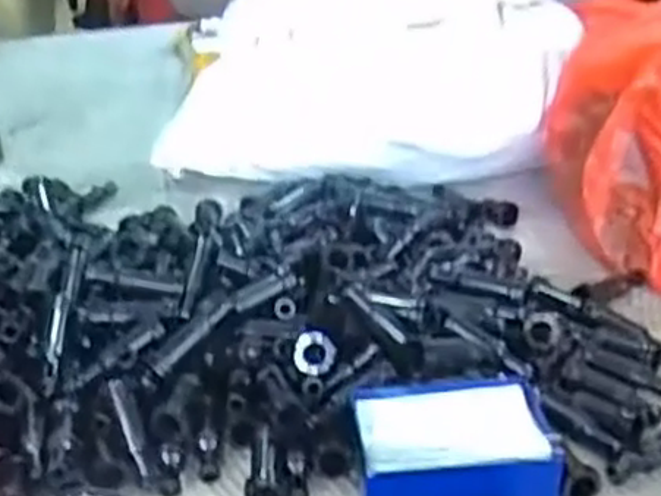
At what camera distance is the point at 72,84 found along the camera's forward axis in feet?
4.118

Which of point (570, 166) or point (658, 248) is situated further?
point (570, 166)

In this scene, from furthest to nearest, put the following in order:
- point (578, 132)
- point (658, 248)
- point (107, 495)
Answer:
point (578, 132) → point (658, 248) → point (107, 495)

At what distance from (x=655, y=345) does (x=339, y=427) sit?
9.42 inches

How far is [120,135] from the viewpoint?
3.660 feet

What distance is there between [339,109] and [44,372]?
1.438ft

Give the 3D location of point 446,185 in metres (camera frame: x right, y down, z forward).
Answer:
(0.107, -0.057, 0.927)

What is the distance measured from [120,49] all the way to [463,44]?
2.021 ft

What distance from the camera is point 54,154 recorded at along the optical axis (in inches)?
41.88

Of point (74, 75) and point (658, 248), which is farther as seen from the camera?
point (74, 75)

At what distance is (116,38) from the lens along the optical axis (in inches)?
55.00

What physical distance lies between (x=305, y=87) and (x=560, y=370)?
41.4cm

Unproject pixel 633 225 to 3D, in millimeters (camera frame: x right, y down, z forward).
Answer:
(241, -18, 801)

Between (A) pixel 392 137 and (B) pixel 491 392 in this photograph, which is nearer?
(B) pixel 491 392

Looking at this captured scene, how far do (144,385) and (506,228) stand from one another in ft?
1.294

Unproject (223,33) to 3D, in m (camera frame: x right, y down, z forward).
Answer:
(-0.106, -0.210, 0.978)

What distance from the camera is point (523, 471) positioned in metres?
0.546

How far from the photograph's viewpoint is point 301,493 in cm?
57.0

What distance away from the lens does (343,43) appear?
0.938m

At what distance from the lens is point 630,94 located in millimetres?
813

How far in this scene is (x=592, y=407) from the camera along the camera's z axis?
629 mm

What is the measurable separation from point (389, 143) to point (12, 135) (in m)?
0.453

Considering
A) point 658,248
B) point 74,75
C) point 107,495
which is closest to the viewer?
point 107,495
